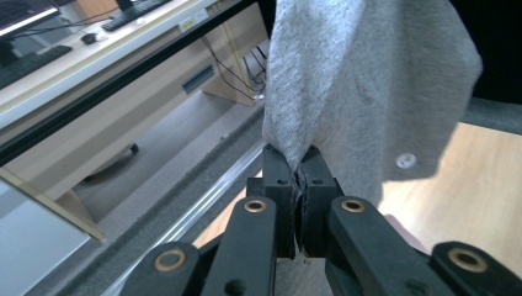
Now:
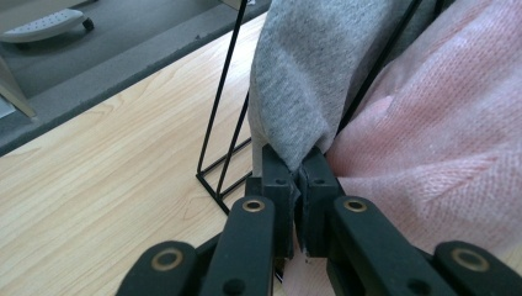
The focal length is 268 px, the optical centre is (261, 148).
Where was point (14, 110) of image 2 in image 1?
[89, 238]
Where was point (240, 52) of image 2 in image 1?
hidden
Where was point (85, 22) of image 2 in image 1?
[132, 147]
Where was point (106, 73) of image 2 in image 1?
[154, 187]
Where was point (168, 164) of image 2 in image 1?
out of view
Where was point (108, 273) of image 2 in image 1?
out of view
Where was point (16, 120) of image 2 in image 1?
[91, 245]
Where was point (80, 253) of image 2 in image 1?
out of view
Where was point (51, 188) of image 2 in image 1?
out of view
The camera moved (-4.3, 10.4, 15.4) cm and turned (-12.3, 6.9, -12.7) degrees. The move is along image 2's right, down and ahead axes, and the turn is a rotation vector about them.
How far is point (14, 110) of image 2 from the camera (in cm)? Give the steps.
Match in image 1: (89, 238)
Lens distortion: small
Without the rotation = (89, 238) rotated by (12.3, -6.9, 12.7) degrees = (36, 138)
Parallax in y = 138 - 110 = 28 px
Pixels from centre = 138 - 148 = -10 px
Depth = (focal length · move down - pixels from centre · move ahead) / parallax = (268 · 10.4 - (-10) · 15.4) / 28 = (2787.2 - (-154)) / 28 = 2941.2 / 28 = 105.0 cm
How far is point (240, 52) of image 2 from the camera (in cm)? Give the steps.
Match in image 1: hidden, so can't triangulate
Depth ≈ 35.3 cm
